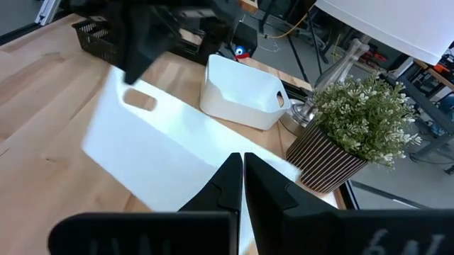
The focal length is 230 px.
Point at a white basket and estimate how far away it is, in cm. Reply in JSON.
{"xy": [242, 89], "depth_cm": 60.3}
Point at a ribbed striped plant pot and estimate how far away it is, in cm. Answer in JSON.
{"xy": [327, 163], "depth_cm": 42.0}
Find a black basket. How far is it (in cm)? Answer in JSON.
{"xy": [90, 39], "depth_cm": 47.0}
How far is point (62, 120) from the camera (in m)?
0.359
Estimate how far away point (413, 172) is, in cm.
253.8
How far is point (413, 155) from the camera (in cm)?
281.4
